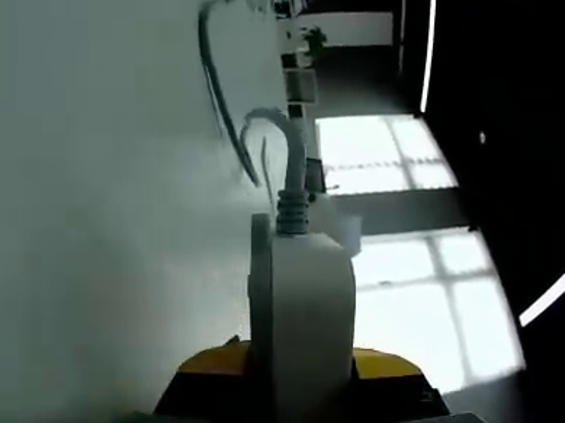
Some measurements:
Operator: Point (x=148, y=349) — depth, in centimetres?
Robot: 10.9cm
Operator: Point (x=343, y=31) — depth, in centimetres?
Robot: 470.3cm
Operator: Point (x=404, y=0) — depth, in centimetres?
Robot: 379.1cm
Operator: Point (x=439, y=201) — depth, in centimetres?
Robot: 316.7cm
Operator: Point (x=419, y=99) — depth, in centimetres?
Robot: 438.7cm
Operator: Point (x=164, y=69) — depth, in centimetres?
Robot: 14.1cm
